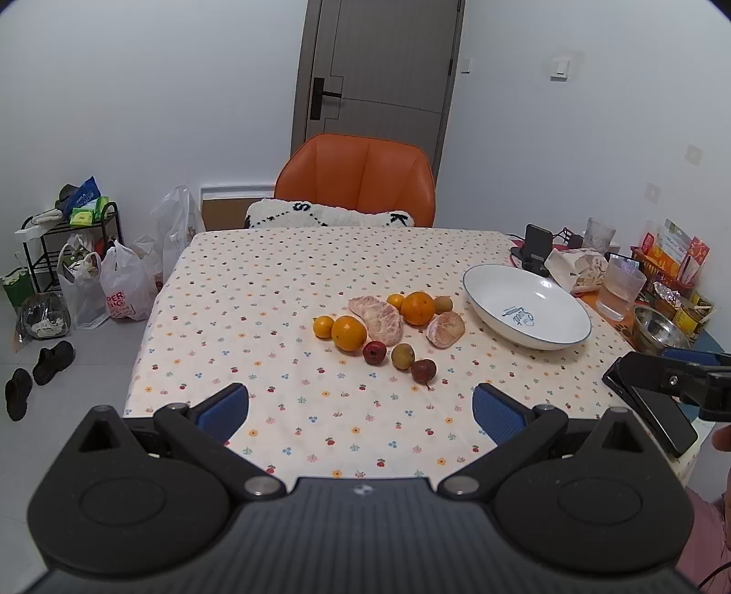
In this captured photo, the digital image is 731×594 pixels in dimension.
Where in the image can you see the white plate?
(484, 315)

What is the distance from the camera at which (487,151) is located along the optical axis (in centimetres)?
147.9

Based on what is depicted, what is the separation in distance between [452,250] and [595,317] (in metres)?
0.310

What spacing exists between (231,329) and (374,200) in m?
0.730

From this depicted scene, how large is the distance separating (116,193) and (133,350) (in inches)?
35.34

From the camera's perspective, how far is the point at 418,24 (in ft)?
4.567

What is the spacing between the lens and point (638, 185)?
759 millimetres

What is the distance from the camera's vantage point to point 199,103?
1.365m

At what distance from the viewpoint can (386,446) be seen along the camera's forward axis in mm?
272

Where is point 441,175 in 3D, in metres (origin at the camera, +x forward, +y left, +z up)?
(1.912, -0.472, 0.782)

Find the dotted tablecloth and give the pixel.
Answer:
[256, 292]

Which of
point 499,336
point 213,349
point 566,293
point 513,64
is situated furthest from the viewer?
point 513,64

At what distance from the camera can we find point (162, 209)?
136.5 centimetres

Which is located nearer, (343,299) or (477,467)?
(477,467)

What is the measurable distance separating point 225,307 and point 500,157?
4.804ft

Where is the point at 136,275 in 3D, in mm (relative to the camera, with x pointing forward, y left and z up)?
(1312, 1041, 139)

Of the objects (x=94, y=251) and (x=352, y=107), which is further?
(x=352, y=107)

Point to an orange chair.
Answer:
(357, 178)

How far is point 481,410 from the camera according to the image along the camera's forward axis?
13.2cm

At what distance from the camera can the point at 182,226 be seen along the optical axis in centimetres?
145.0
